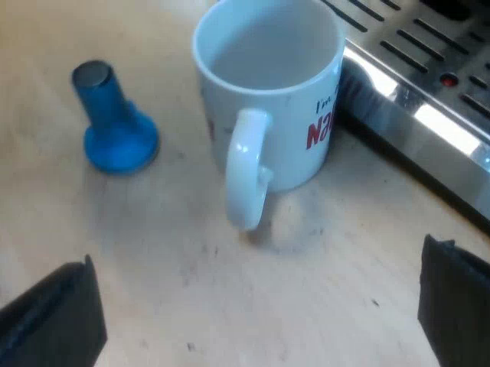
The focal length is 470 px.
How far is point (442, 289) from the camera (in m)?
0.094
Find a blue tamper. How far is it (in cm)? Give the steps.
Position in the image: (115, 122)
Edge pixels: (106, 62), (128, 173)
Size in pixels = √((128 − 106)² + (173 − 62)²) = 113 px
Physical size ≈ 7.3 cm
Distance from the camera = focal length × physical size / size in pixels = 470 × 7.3 / 113 = 30.4 cm
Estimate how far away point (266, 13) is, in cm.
27.8
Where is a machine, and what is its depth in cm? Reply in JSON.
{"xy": [429, 99], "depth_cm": 26.7}
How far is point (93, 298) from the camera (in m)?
0.106
